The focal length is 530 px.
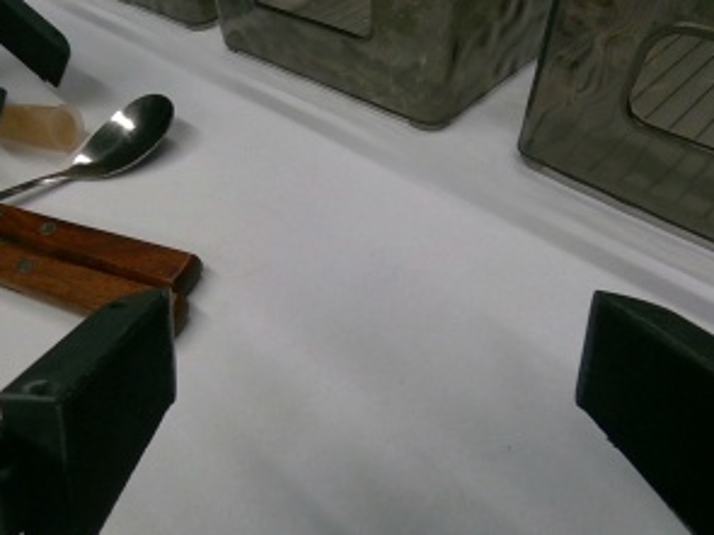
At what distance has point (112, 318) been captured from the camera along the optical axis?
0.256ft

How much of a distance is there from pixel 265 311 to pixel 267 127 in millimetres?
106

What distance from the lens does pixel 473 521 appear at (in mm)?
122

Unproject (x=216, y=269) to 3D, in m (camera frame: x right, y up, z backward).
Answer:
(-0.049, -0.001, -0.180)

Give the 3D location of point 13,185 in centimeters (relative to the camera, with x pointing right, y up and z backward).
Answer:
(-14.8, 3.6, -21.8)

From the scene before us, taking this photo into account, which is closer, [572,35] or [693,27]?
[693,27]

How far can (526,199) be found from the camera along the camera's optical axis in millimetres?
197

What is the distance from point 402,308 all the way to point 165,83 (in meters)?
0.190

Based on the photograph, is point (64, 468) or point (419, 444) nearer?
point (64, 468)

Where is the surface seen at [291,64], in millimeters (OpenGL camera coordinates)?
(-33, 102, -262)

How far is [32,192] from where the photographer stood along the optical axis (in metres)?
0.214

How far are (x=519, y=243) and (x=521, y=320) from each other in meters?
0.033

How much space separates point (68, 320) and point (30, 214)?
5.0cm

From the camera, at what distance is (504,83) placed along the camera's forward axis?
252mm

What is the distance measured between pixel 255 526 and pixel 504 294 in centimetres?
9.9

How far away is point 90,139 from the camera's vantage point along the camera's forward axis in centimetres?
22.0

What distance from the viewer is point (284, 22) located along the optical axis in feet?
0.816

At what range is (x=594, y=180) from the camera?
7.67 inches

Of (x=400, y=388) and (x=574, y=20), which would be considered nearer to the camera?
(x=400, y=388)

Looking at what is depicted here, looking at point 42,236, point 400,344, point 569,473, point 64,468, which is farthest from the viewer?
point 42,236

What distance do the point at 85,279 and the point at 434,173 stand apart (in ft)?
0.435

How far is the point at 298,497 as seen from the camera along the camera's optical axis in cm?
12.7

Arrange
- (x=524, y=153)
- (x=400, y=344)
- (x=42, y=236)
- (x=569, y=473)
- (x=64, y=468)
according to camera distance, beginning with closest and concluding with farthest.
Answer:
(x=64, y=468)
(x=569, y=473)
(x=400, y=344)
(x=42, y=236)
(x=524, y=153)
